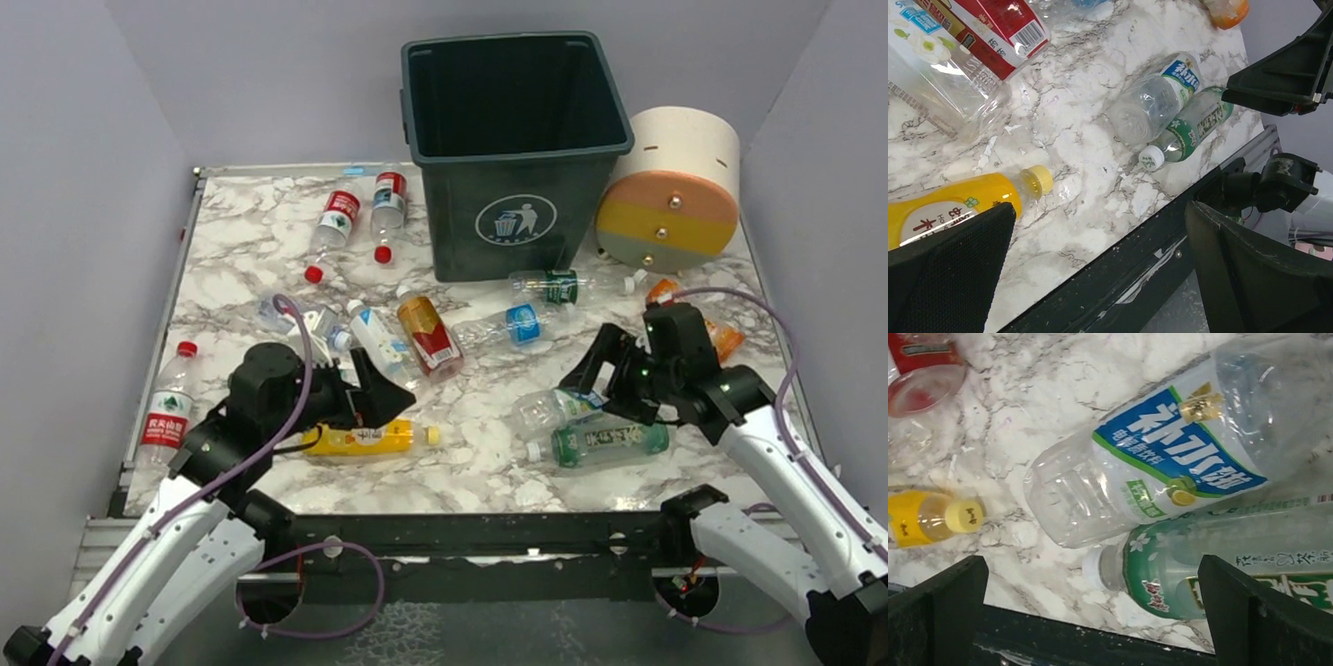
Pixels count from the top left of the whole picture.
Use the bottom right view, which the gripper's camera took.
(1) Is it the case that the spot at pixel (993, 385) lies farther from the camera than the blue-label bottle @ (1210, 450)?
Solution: Yep
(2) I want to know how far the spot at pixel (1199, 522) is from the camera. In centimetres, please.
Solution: Approx. 19.7 centimetres
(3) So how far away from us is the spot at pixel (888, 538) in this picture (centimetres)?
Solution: Approx. 37.9 centimetres
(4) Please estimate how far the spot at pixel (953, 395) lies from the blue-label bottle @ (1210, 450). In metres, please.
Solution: Approx. 0.253 metres
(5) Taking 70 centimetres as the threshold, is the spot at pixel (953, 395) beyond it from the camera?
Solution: Nope
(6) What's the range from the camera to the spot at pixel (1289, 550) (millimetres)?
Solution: Approx. 166 millimetres
